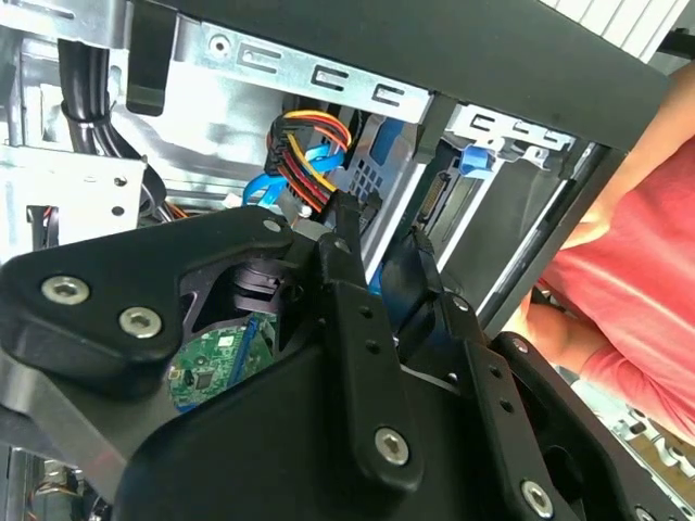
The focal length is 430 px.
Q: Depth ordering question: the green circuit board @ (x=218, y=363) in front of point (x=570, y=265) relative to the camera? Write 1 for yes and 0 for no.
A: 1
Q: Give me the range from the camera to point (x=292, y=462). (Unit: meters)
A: The depth is 0.062m.
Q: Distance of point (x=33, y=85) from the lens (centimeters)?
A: Point (x=33, y=85) sits about 18.7cm away.
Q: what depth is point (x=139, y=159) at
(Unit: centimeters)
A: 12.4cm or so.
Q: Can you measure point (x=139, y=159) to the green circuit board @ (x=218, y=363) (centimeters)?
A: That's roughly 32.6cm.
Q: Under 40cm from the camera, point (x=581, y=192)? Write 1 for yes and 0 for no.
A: 1
